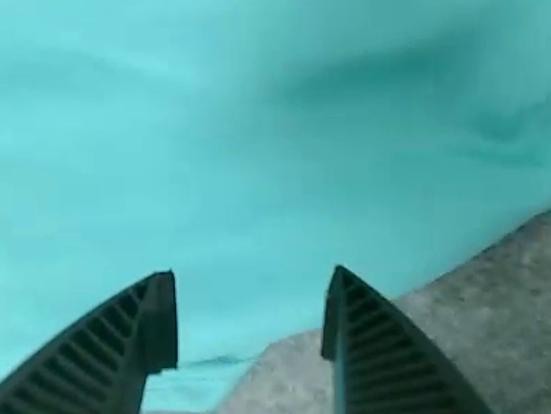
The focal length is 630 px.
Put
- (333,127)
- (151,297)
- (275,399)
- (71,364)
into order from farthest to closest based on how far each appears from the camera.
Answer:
(275,399)
(333,127)
(151,297)
(71,364)

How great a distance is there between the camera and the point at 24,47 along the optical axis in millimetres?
224

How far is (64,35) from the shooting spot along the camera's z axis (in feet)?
0.731

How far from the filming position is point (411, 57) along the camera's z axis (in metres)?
0.207

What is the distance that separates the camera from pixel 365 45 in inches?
8.15

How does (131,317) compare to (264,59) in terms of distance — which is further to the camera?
(264,59)

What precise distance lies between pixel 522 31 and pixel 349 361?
0.153 metres

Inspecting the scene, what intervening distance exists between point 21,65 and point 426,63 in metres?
0.144

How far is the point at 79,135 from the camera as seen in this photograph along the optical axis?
226 mm

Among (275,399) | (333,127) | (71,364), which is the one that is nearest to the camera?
(71,364)

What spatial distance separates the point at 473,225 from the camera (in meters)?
0.220

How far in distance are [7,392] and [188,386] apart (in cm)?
14.7

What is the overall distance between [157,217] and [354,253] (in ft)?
0.234

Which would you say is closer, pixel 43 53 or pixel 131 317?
pixel 131 317

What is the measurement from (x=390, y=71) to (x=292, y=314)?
0.091 m

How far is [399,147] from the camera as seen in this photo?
0.209m

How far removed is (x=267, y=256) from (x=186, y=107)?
60 mm

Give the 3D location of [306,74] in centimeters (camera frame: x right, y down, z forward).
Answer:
(1.0, -4.4, 21.0)

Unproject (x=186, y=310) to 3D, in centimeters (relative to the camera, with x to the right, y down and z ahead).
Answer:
(-3.3, 3.8, 22.9)

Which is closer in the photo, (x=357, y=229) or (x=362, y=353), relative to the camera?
(x=362, y=353)

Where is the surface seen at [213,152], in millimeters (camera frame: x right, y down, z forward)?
(-22, -20, 222)

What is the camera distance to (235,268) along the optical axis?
0.226m

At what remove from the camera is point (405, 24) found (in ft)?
0.675
